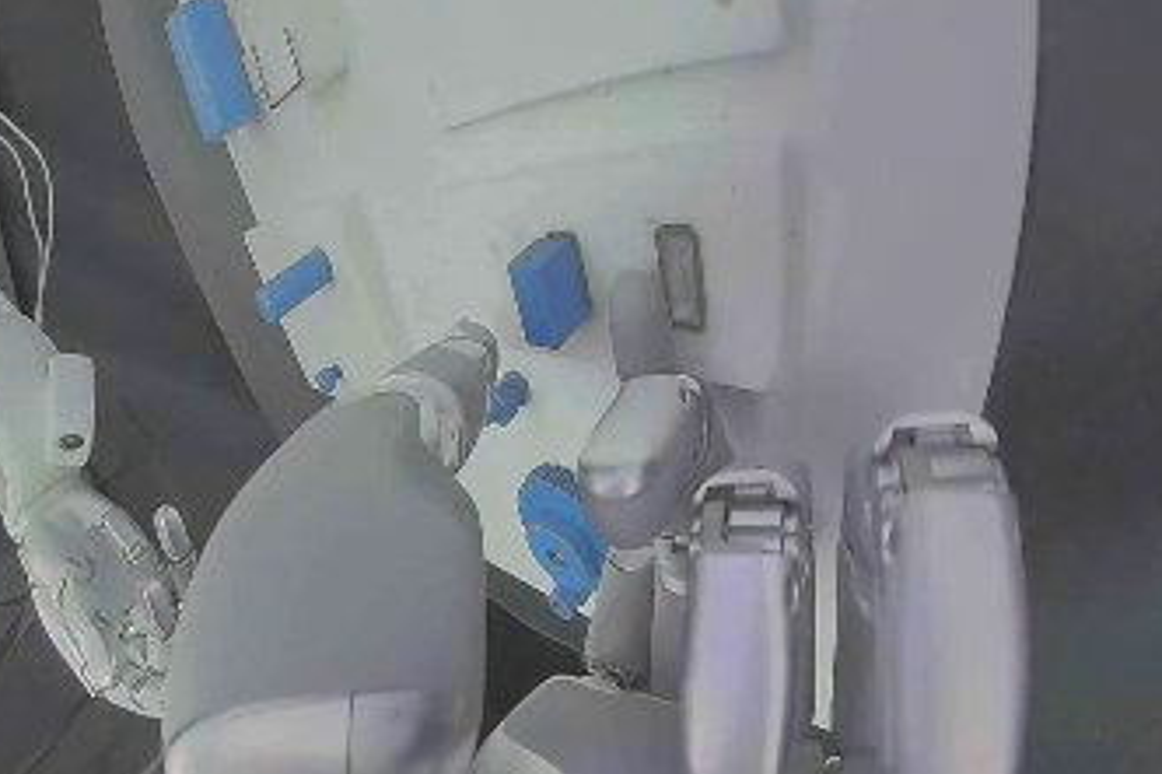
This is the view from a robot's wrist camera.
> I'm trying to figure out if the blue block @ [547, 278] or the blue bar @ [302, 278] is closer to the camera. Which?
blue block
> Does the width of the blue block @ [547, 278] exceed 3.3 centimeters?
no
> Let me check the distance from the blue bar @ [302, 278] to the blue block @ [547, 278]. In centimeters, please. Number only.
14.9
